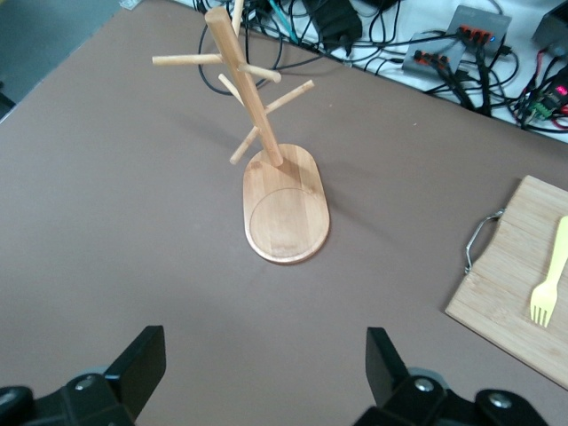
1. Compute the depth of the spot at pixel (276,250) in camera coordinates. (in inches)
21.1 in
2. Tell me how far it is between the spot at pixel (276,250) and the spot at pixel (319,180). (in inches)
5.4 in
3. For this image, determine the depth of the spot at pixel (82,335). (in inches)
21.7 in
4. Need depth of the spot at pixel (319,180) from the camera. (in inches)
22.4 in
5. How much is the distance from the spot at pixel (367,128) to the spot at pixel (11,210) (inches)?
28.3 in
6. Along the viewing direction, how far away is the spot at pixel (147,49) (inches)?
32.0 in
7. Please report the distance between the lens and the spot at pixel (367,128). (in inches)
23.8 in
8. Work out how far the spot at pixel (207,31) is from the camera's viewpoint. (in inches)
31.4 in
